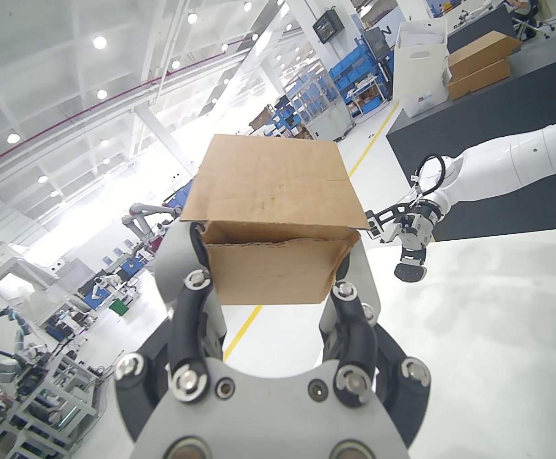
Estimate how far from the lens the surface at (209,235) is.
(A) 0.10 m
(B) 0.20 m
A
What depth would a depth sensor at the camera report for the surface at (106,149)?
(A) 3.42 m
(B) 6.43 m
B
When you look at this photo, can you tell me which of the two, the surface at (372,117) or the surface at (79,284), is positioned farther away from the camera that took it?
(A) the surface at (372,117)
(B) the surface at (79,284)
B
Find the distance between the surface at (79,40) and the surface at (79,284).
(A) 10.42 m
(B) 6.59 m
B
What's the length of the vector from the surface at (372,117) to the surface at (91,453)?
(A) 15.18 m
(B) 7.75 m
B
